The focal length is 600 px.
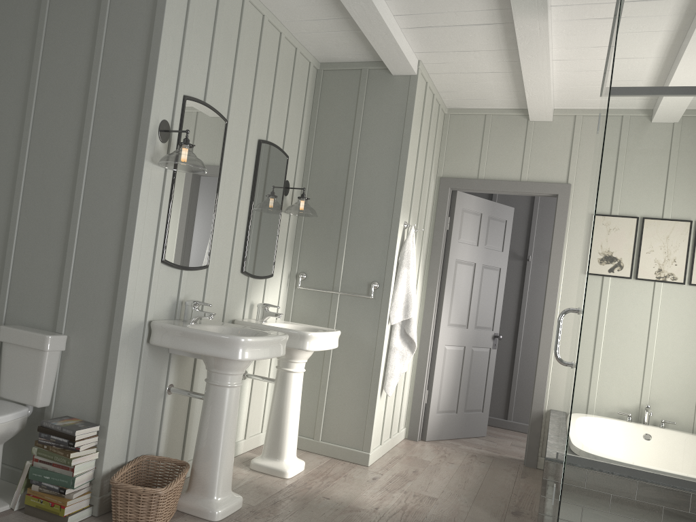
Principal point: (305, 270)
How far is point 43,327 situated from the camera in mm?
2941

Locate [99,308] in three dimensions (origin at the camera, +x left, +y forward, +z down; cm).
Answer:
(97, 281, 18)

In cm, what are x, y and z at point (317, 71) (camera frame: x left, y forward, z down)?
(-8, 440, -145)

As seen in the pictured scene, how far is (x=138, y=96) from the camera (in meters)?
2.81

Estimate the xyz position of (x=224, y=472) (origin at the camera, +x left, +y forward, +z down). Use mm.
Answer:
(399, 2943, 991)

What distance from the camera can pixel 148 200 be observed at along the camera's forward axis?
283 cm

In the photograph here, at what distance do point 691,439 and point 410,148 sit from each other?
272cm

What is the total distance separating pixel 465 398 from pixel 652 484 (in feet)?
11.4

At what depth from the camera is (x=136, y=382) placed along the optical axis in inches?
114

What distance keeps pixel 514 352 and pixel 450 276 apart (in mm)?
1468

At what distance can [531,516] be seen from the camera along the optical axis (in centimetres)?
350

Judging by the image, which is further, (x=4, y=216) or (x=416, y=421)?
(x=416, y=421)

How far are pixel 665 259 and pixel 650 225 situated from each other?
0.11 meters

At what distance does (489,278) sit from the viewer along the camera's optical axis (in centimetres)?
534

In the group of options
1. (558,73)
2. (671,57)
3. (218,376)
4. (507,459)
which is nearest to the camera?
(671,57)

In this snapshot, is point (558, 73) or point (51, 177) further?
point (558, 73)

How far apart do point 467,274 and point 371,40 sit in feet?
7.59

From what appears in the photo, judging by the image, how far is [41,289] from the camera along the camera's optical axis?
9.71ft

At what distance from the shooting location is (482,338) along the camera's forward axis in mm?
5328

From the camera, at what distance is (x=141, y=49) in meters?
2.82

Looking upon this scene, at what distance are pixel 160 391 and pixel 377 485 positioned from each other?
1504 millimetres

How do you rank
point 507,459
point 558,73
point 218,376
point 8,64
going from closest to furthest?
point 218,376 → point 8,64 → point 558,73 → point 507,459

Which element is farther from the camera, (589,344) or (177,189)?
(177,189)
